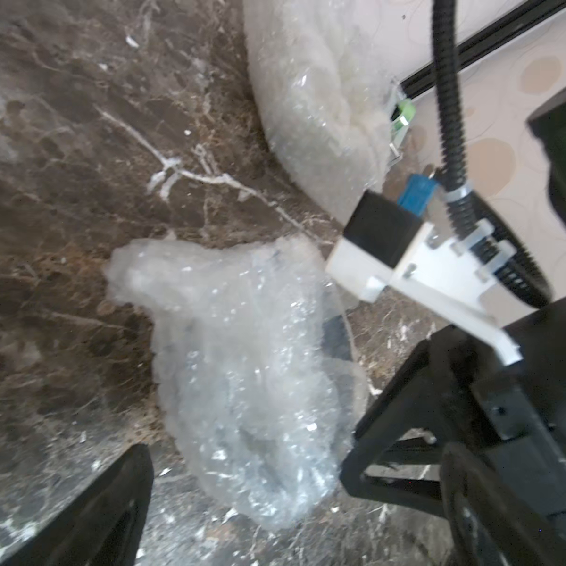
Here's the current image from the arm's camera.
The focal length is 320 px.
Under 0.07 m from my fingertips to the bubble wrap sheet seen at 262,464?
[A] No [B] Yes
B
